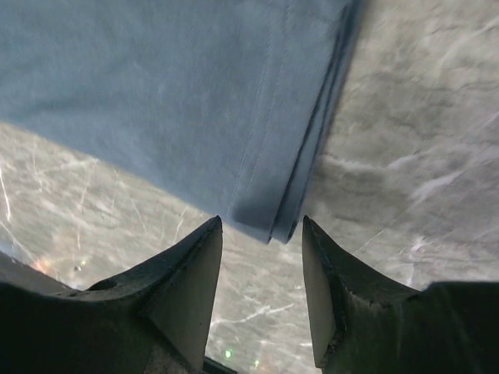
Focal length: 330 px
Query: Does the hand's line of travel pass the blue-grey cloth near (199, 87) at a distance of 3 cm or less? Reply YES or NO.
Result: NO
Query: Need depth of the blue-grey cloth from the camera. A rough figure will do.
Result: 13 cm
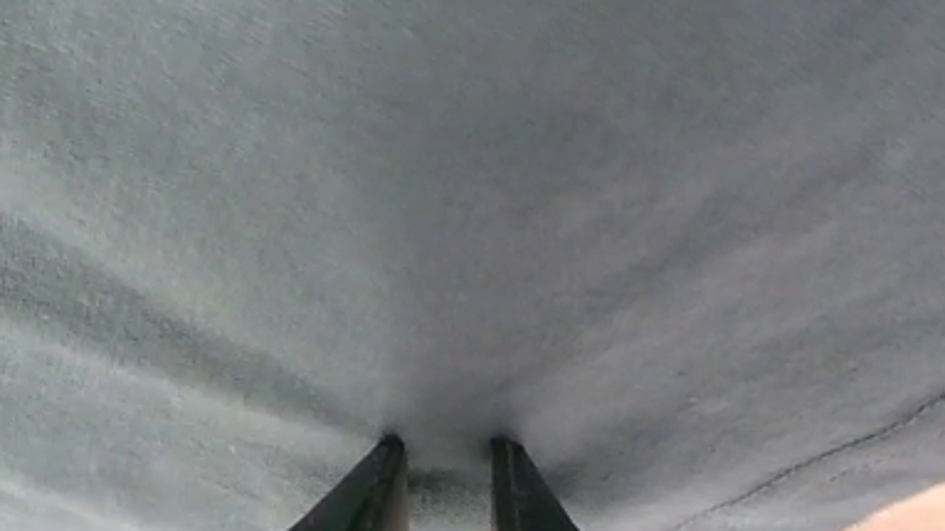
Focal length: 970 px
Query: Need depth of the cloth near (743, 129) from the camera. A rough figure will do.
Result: 9 cm
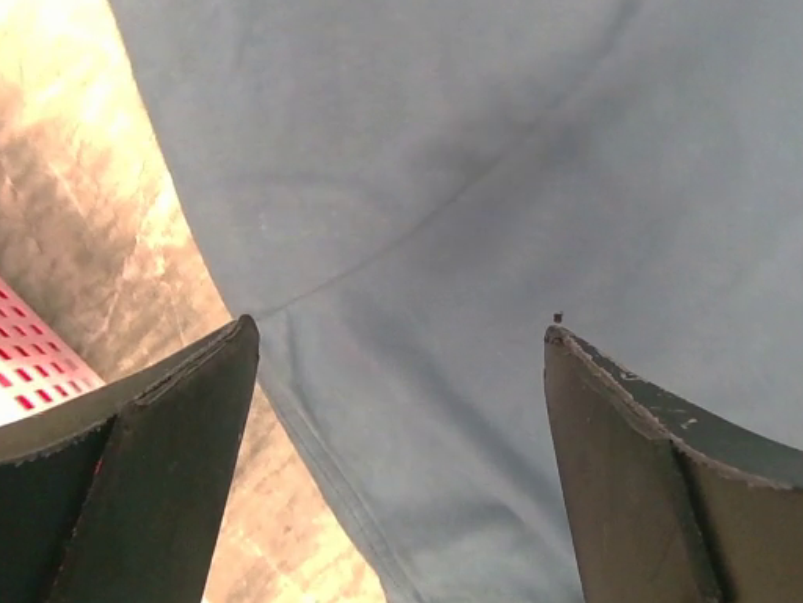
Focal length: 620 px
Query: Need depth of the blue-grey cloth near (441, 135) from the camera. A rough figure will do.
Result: 26 cm
